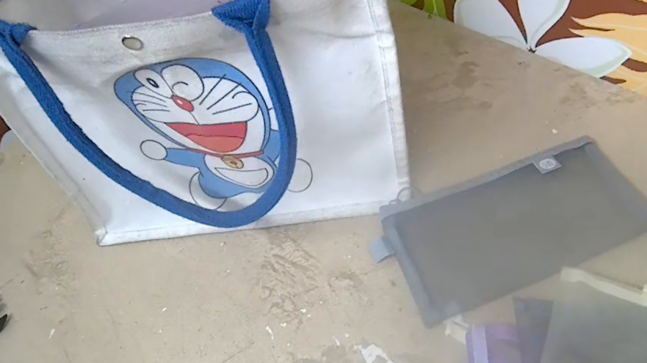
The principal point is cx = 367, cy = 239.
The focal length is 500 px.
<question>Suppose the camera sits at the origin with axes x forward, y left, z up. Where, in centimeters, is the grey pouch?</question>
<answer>(44.8, -13.1, 1.0)</answer>
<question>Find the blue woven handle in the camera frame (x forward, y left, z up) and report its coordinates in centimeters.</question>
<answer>(33.5, 6.2, 8.4)</answer>
